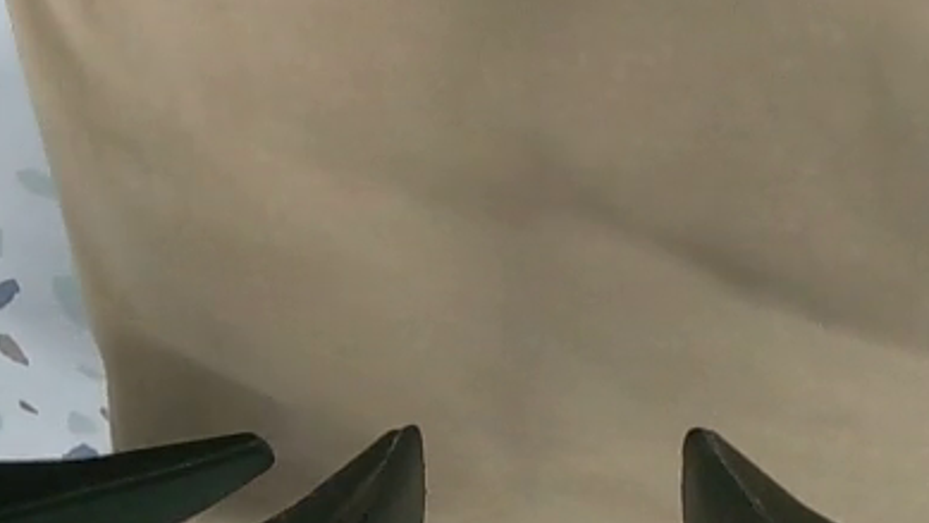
Counting only the direction the gripper points, the cloth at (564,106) is ahead of the jaw tips by 66 mm.
